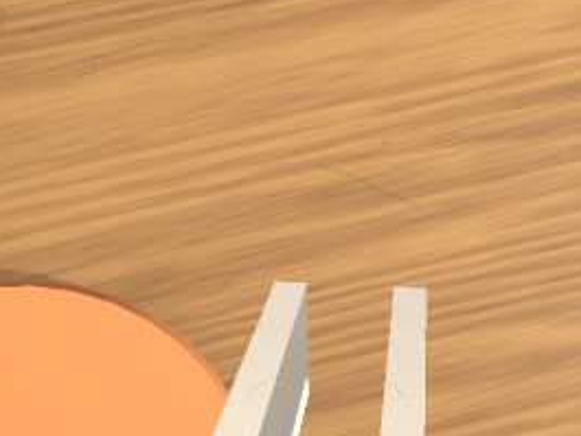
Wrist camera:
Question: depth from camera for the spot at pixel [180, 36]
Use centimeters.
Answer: 16.5 cm

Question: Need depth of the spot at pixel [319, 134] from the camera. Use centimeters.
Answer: 16.8 cm

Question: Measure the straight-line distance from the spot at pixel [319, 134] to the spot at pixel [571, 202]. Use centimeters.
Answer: 6.5 cm

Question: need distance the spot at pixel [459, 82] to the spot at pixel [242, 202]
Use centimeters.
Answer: 5.9 cm

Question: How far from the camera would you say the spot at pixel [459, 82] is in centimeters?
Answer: 16.3 cm

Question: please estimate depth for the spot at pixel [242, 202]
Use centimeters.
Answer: 17.3 cm

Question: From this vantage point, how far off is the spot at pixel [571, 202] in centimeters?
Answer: 16.8 cm

